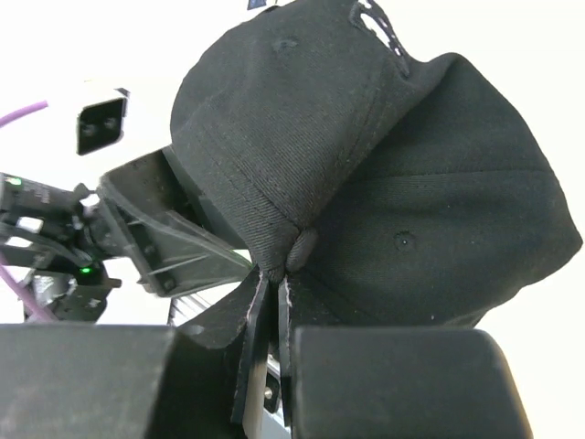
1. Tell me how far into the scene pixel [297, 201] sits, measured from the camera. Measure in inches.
I'd say 4.7in.
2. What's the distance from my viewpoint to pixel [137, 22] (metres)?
Depth: 0.715m.
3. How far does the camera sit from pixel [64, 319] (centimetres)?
32.8cm from the camera.
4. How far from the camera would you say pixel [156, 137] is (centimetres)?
Approximately 79.3cm.
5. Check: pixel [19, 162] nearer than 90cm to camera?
yes
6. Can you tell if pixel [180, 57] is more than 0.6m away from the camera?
yes
